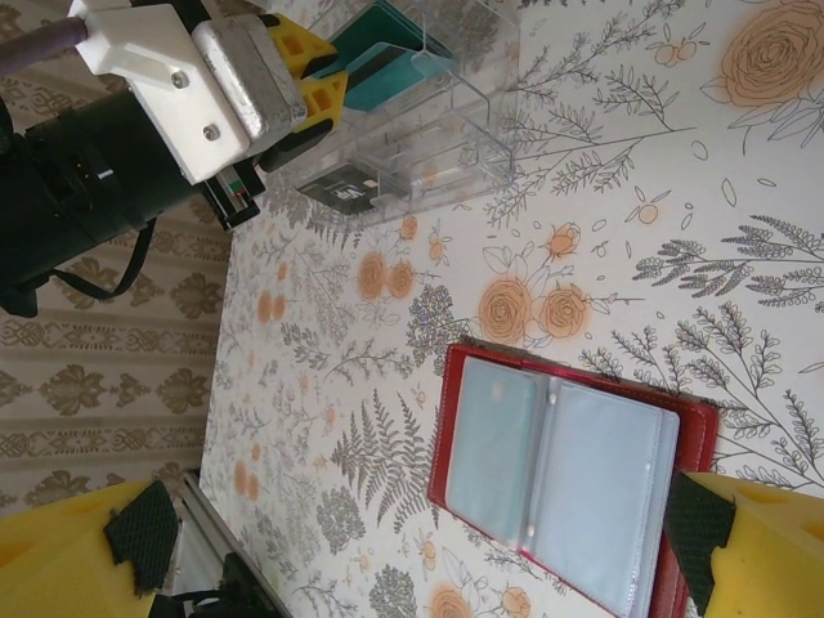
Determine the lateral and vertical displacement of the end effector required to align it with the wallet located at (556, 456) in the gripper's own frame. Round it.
Right by 7 centimeters; down by 10 centimeters.

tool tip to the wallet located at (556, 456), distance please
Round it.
Roughly 18 centimeters.

